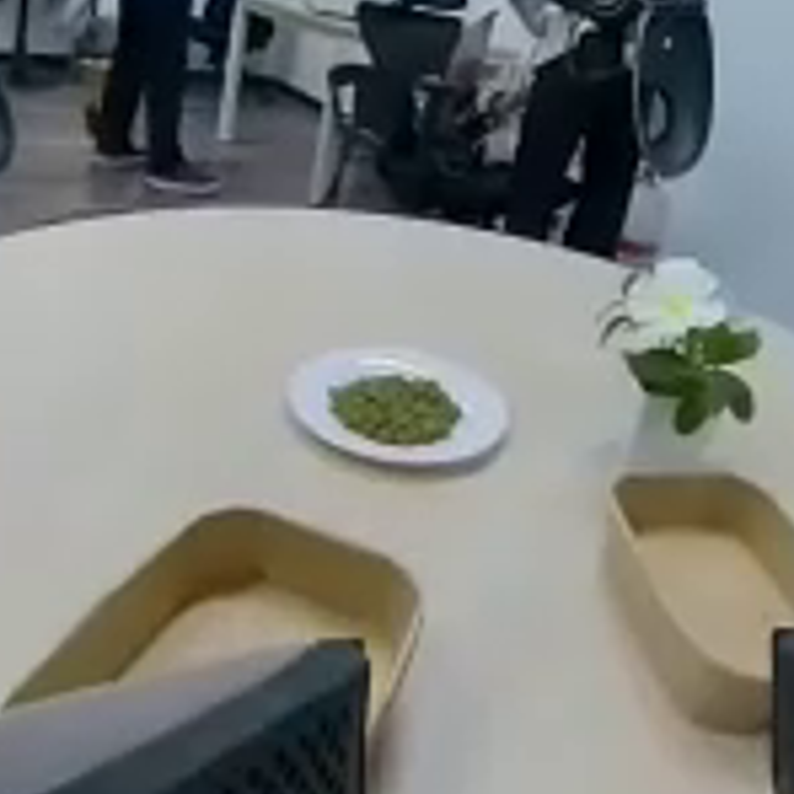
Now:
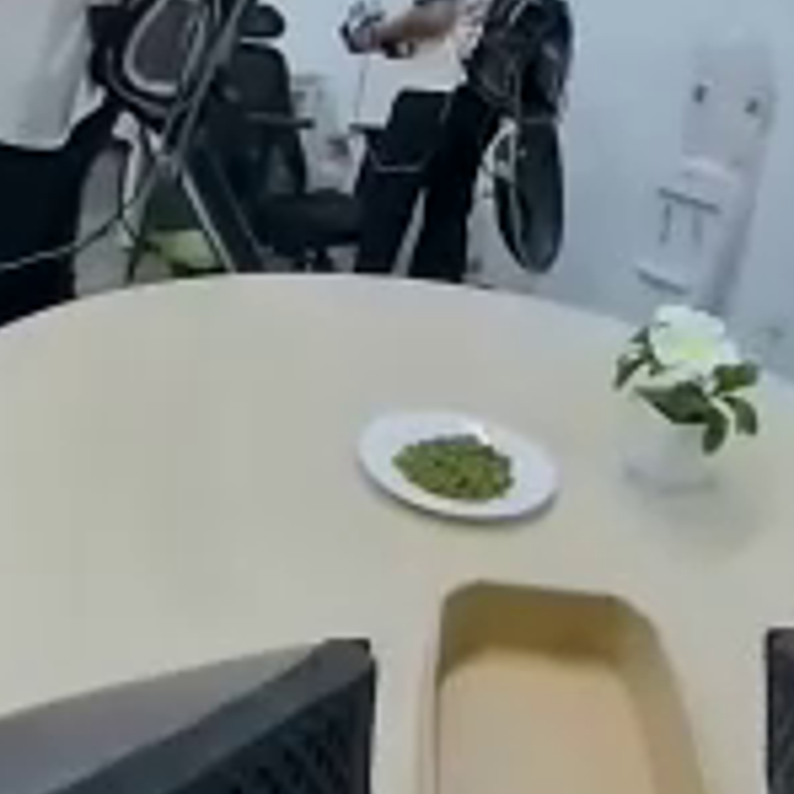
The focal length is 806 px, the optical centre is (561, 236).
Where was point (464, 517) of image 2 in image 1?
[390, 462]
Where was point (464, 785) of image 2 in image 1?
hidden
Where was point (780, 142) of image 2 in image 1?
out of view
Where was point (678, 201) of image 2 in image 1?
out of view
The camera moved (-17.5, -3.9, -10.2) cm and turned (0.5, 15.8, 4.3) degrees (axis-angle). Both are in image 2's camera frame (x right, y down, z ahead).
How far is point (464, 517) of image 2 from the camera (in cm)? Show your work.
In image 1: (390, 462)
Lens distortion: too large to triangulate
Estimated depth ≈ 55.3 cm
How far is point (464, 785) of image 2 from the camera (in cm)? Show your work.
In image 1: hidden, so can't triangulate
Estimated depth ≈ 32.2 cm
